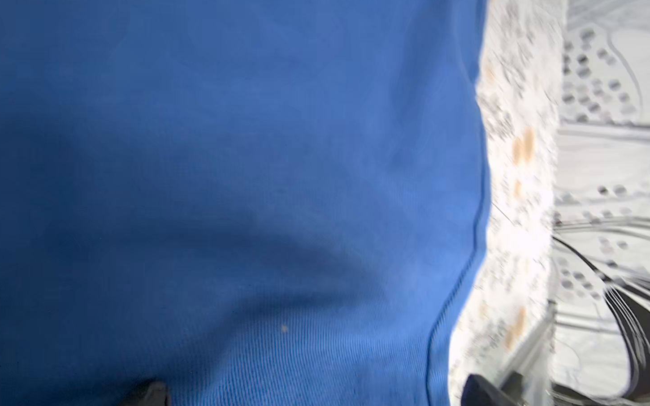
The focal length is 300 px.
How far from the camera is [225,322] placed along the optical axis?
0.101 m

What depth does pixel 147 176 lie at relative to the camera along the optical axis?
0.278 feet

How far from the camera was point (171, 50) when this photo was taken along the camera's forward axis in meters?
0.087

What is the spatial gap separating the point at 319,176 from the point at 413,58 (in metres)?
0.081

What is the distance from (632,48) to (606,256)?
292mm

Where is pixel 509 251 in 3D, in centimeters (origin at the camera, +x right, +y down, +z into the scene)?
(20.6, 5.1, 35.0)

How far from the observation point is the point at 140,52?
3.23 inches

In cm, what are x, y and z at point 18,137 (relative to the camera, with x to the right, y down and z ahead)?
(-7.2, -1.4, 6.7)

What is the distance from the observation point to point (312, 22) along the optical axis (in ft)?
0.377

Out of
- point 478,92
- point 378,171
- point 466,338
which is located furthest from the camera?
point 466,338

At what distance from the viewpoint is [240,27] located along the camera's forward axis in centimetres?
9.8

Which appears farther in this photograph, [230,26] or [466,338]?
[466,338]

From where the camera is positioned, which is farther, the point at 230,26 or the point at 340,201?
the point at 340,201

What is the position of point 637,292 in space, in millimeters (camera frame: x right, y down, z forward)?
(467, 127, 476)

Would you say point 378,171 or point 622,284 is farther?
point 622,284

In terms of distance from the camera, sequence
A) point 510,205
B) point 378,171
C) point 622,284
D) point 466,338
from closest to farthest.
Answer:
point 378,171 → point 466,338 → point 510,205 → point 622,284

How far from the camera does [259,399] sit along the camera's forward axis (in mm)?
111

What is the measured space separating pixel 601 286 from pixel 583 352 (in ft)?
0.364

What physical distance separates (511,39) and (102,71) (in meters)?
0.342

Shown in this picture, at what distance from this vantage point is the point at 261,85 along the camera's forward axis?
0.104m

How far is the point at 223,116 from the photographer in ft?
0.318

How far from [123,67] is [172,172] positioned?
0.093ft

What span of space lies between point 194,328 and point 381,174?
0.099 metres
